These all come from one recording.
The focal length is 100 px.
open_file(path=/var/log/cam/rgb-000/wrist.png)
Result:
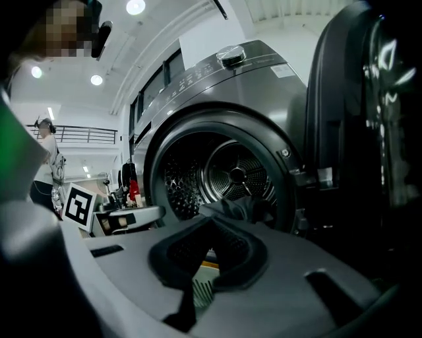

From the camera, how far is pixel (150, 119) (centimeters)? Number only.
28.5
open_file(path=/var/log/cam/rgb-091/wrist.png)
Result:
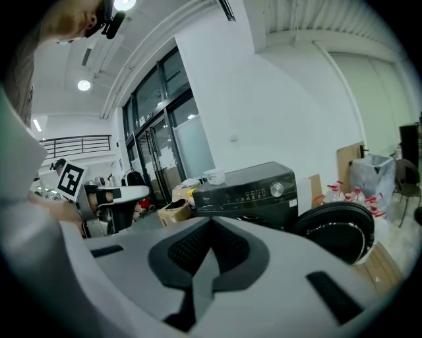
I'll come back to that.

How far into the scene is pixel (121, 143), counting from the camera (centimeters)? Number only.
308.1
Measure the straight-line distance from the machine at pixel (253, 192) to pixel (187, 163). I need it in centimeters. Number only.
180.1
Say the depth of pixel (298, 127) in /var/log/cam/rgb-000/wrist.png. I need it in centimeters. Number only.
11.6
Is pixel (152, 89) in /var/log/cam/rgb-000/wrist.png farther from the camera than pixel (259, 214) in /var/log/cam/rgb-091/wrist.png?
Yep
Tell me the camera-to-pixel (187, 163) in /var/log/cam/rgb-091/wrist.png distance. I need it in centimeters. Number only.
209.6
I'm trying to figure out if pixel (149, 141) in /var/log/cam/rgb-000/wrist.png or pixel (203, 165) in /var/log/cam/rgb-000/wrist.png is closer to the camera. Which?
pixel (149, 141) in /var/log/cam/rgb-000/wrist.png
